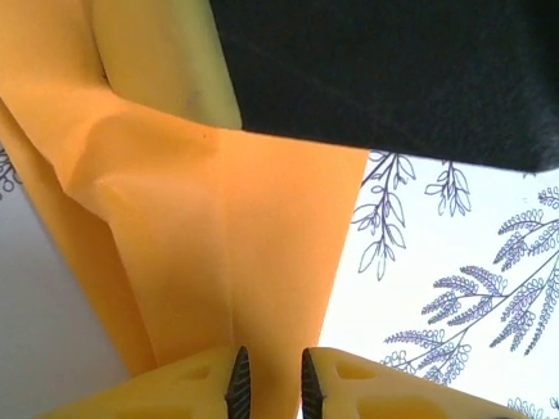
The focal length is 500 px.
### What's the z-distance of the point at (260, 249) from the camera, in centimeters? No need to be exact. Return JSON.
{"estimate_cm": 10}

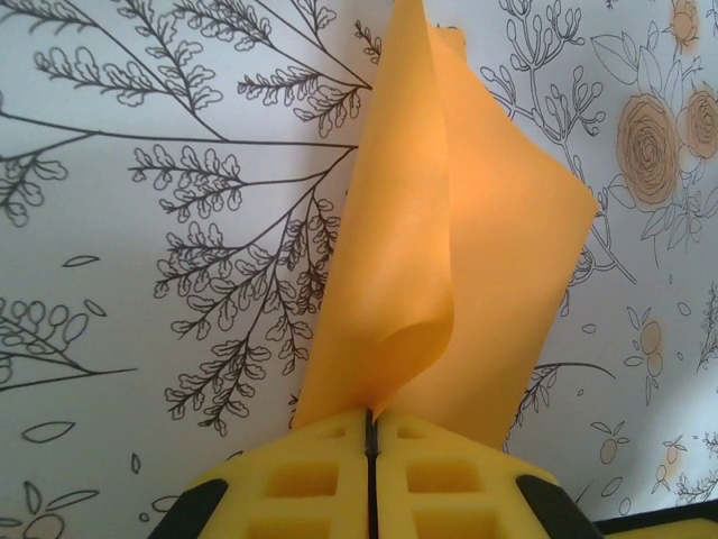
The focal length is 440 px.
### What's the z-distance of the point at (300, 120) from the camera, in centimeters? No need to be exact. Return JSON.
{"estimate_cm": 9}

